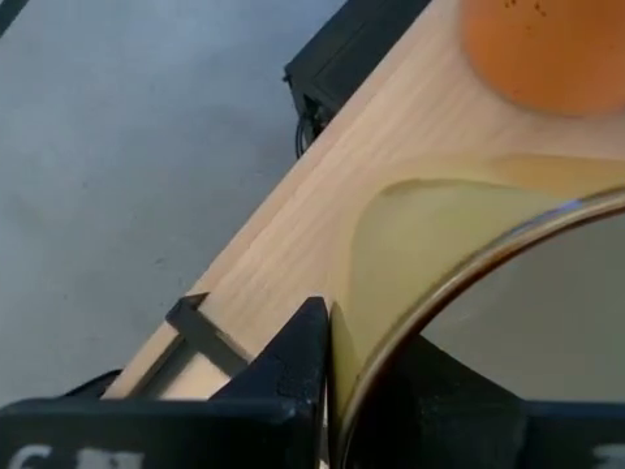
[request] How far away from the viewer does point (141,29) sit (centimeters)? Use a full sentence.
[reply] From the lens, point (141,29) is about 104.7 cm away.
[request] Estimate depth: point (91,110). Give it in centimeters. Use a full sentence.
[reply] Seen from the camera, point (91,110) lies at a depth of 104.5 cm.
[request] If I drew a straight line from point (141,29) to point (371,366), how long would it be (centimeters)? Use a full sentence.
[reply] The estimated distance from point (371,366) to point (141,29) is 120.1 cm.
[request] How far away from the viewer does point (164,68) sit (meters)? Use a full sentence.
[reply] The camera sees point (164,68) at a depth of 1.037 m.
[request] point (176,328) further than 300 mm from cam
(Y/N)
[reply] N
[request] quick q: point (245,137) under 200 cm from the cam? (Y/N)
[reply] Y
